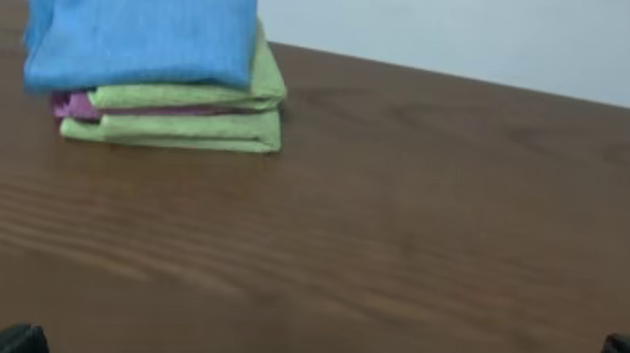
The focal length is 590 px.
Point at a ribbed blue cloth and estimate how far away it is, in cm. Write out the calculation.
Pixel: (145, 29)
Endpoints: (25, 31), (255, 29)
Apparent span = √((255 - 25)² + (31 - 29)²) = 230 px
Real span ≈ 17.3 cm
Distance = focal length × real span / apparent span = 590 × 17.3 / 230 = 44.4 cm
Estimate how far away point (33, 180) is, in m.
0.406
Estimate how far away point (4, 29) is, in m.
0.575
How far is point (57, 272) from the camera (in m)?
0.344
